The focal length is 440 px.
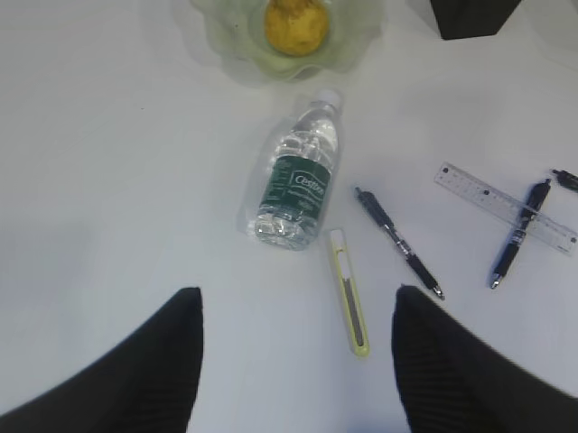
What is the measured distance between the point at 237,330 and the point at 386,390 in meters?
0.155

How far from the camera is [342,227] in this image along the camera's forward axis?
48.0 cm

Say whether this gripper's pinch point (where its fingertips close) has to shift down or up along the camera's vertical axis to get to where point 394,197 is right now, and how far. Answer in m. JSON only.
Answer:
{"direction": "up", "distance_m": 0.036}

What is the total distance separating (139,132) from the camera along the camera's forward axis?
50.2 centimetres

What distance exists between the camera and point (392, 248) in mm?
475

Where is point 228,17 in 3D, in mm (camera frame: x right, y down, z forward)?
(-73, -222, 539)

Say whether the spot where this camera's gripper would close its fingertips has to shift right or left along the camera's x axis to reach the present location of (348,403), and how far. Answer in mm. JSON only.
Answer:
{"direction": "right", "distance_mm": 54}

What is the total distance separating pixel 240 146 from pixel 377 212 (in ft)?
0.557

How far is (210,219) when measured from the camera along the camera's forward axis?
1.558 feet

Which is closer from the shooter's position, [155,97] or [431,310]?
[431,310]

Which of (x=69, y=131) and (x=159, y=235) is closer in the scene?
(x=159, y=235)

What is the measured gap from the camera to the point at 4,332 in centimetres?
42.9

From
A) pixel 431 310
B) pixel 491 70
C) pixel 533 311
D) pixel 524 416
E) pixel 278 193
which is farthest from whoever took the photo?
pixel 491 70

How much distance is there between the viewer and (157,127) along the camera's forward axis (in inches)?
19.89

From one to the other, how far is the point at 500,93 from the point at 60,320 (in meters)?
0.549

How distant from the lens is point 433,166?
1.668 feet

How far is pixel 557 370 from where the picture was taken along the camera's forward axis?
44.6cm

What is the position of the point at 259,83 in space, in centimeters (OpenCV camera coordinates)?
(-3.6, -14.1, 53.0)

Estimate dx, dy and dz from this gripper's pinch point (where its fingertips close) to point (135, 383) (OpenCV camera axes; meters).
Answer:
(-0.028, -0.001, -0.046)

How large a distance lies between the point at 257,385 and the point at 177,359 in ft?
1.183

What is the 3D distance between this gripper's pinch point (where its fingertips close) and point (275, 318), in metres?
0.338

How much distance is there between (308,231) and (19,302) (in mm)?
291

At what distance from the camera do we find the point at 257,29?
21.67 inches

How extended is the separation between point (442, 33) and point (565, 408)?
1.869 ft

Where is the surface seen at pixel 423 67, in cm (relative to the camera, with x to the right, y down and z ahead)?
(16.4, -16.5, 55.0)

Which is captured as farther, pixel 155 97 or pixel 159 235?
pixel 155 97

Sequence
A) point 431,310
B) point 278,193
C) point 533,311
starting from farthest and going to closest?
point 533,311, point 278,193, point 431,310
